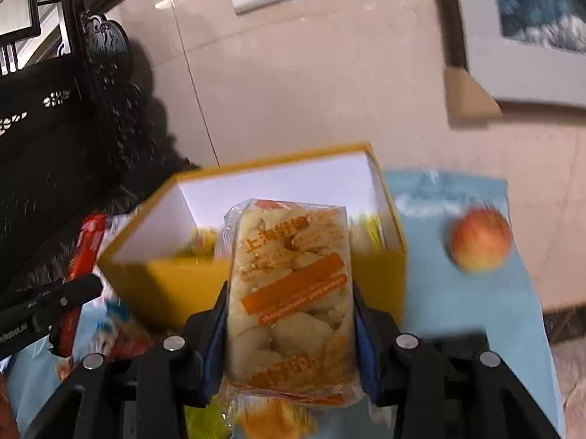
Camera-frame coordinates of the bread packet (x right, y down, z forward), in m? (0.000, 0.036, 0.089)
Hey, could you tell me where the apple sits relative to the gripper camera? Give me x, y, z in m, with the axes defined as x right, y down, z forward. (0.205, 0.022, 0.263)
